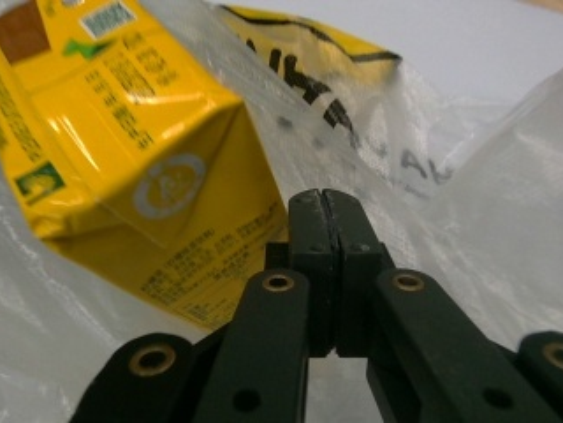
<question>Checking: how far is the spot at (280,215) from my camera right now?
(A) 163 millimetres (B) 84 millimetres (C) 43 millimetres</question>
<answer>B</answer>
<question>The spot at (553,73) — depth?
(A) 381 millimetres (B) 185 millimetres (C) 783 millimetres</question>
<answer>B</answer>
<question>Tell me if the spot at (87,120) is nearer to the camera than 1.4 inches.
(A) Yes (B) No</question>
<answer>B</answer>
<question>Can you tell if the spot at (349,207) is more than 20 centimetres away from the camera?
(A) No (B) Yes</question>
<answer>A</answer>
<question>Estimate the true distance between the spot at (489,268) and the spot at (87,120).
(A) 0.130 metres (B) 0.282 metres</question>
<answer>A</answer>
